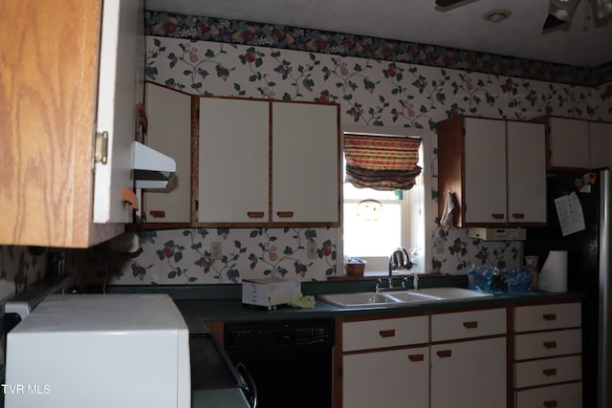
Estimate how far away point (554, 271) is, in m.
3.434
